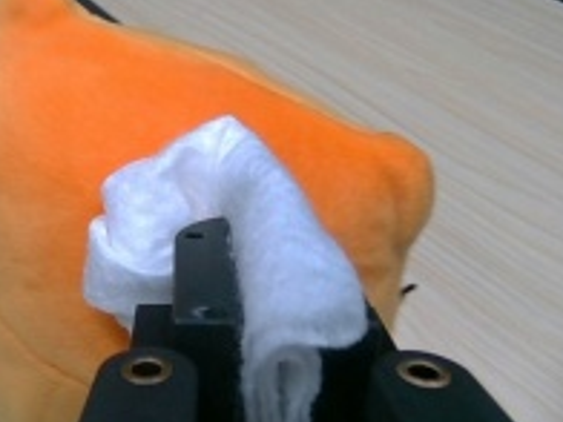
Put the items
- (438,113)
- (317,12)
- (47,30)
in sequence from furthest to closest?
(317,12), (438,113), (47,30)

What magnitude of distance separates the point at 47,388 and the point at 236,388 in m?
0.050

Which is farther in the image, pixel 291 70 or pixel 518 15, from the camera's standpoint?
pixel 518 15

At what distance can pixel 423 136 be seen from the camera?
1.165 ft

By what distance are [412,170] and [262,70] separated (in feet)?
0.867

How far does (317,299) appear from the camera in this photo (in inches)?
3.09

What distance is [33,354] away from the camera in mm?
106

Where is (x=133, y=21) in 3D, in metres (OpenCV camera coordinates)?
(-0.094, -0.120, 0.386)

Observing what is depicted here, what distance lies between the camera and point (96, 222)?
3.98 inches

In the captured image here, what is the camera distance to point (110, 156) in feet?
0.363

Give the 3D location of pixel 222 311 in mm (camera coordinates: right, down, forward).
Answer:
(-7, 12, 76)

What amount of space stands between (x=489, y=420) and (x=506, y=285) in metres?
0.237

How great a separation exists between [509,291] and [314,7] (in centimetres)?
24.4

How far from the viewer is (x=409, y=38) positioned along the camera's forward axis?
1.402 feet

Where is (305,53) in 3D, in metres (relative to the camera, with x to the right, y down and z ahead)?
(0.013, -0.098, 0.395)

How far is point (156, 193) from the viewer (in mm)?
103

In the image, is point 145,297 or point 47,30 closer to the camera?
point 145,297

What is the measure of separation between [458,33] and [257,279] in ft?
1.321

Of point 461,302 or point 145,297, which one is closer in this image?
point 145,297

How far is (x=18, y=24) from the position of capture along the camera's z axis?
0.134 meters

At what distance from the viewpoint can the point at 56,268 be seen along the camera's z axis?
104 mm

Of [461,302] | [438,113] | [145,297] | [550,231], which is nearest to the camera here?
[145,297]
